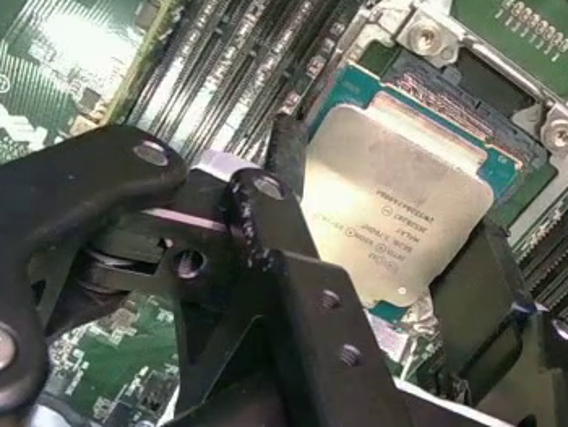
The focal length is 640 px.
Tell me the distance from the camera to the spot at 172,153.

4.3 inches

Range to the cpu at 390,215?

5.6 inches

Out of the spot at 224,367 and the spot at 390,345, which is closer in?

the spot at 224,367

How far off is the spot at 247,241 from whoever took this picture?

3.9 inches

Please identify which of the spot at 257,159 and the spot at 330,224 is nearest the camera.

the spot at 330,224

Work out how far the cpu at 390,215 is from the spot at 330,224.

0.5 inches

What is the distance between the camera and the spot at 65,361?

9.0 inches

